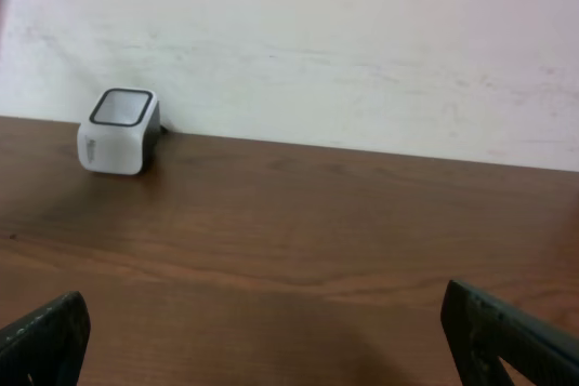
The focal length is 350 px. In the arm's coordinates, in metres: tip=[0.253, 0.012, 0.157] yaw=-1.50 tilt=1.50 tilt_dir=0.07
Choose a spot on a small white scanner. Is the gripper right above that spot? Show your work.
Small white scanner: pixel (118, 131)
Where the gripper would land: below the picture
Error right in the picture: about -0.179 m
Error up in the picture: about 0.367 m
Picture right, in the arm's axes = (cos(yaw), sin(yaw)) = (cos(-1.50), sin(-1.50)) = (0.071, -0.997)
Picture up, in the arm's axes = (-sin(yaw), cos(yaw)) = (0.997, 0.071)
Move = error right * picture right + error up * picture up = -0.179 * (0.071, -0.997) + 0.367 * (0.997, 0.071) = (0.353, 0.205) m
Target = tip + move = (0.253, 0.012) + (0.353, 0.205) = (0.606, 0.217) m
Length of the move = sqrt(0.353^2 + 0.205^2) = 0.408 m
Lined up (within 0.02 m)? 0.408 >= 0.02, so no
